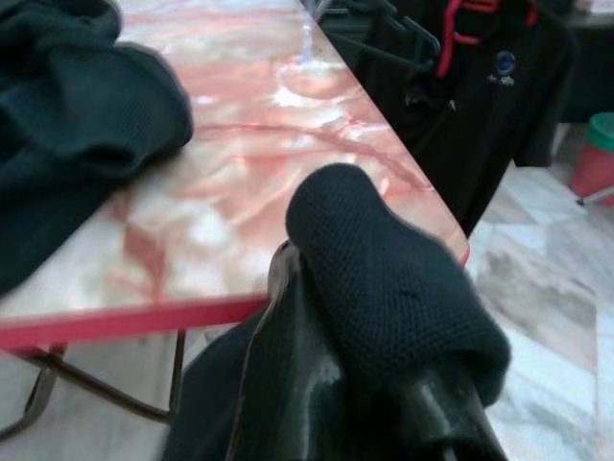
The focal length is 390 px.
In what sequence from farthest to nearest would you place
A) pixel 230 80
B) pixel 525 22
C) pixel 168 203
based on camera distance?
1. pixel 525 22
2. pixel 230 80
3. pixel 168 203

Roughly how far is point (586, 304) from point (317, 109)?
3.641ft

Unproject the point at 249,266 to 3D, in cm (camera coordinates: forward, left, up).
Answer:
(16.5, 2.5, -1.6)

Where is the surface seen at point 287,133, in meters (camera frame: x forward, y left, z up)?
(0.243, 0.014, 0.059)

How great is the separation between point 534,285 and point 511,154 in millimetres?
527

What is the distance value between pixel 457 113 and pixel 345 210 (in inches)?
30.55

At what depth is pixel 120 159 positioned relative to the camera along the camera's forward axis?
173mm

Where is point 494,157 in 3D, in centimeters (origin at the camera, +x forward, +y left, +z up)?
(75.1, -36.0, 13.9)

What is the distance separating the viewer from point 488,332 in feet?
0.198

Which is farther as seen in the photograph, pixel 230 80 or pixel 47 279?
pixel 230 80

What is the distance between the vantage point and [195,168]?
211 millimetres

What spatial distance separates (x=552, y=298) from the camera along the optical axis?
3.460 feet

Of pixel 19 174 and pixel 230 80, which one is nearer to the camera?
pixel 19 174

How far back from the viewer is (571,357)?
936 millimetres

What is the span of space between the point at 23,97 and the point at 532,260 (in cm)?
127.9

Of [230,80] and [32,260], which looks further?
[230,80]

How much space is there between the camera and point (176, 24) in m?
0.404

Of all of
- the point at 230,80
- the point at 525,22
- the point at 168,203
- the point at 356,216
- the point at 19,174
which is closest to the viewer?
the point at 356,216

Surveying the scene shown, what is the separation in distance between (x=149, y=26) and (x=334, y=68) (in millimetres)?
206

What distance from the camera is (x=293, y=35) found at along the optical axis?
39.6cm

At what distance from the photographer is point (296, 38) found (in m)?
0.388

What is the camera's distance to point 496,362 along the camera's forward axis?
6.3cm
